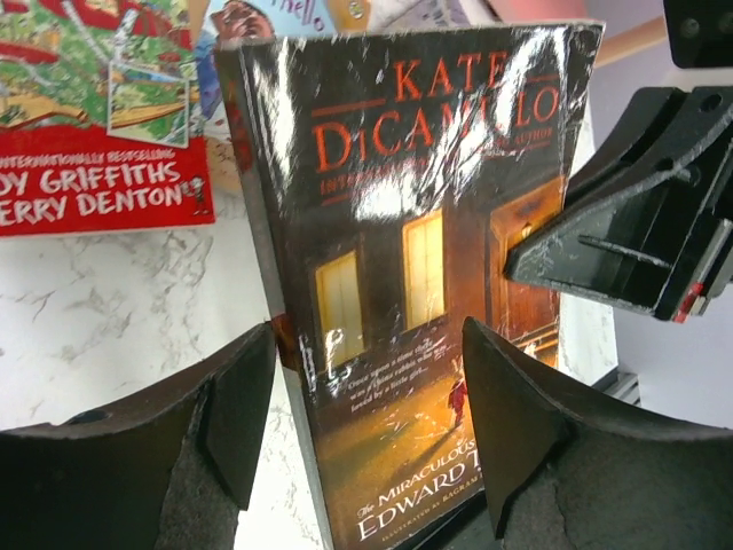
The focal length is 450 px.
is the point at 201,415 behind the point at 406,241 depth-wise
Nope
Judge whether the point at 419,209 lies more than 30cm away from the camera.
Nope
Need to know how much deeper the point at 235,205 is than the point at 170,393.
About 20.3cm
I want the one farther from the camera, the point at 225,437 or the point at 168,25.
The point at 168,25
